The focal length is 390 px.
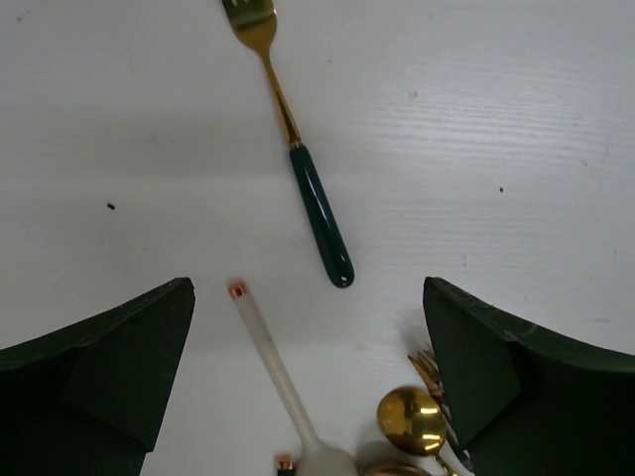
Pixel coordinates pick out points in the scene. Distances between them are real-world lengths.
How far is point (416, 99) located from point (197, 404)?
0.229 metres

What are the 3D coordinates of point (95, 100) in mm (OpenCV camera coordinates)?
(-119, -76, 204)

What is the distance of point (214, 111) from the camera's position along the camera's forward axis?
0.206 meters

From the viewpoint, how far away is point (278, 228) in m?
0.223

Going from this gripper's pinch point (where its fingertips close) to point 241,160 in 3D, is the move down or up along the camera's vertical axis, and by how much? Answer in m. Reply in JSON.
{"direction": "up", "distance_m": 0.062}

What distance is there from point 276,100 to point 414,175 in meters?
0.085

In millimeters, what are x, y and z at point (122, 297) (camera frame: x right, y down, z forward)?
(-120, 33, 234)

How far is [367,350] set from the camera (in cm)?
24.3

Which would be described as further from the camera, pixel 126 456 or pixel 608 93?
pixel 608 93

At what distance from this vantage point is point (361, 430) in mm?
259

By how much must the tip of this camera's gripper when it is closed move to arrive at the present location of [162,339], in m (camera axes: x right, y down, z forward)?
(-0.043, 0.014, -0.029)

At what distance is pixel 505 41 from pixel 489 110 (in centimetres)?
3.4

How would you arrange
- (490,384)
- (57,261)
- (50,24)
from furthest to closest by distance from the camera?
(57,261) → (50,24) → (490,384)

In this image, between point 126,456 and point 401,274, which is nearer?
point 126,456

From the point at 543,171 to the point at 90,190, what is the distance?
0.254m

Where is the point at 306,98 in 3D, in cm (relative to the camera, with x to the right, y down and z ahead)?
(-0.8, -7.6, 20.4)

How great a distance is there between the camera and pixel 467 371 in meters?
0.102

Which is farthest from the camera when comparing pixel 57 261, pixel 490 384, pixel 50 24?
pixel 57 261

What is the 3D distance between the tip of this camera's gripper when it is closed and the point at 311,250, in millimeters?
77

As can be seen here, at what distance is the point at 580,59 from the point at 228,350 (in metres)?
0.256

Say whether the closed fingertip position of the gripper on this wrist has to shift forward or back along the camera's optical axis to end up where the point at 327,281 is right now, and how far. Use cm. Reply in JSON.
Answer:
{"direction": "forward", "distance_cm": 8.2}

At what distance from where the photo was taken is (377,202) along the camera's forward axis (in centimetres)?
21.9

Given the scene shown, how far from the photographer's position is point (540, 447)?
0.071 m

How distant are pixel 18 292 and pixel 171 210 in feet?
0.363

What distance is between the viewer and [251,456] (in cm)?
26.5

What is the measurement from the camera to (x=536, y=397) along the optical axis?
0.070 m

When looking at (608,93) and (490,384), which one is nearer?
(490,384)
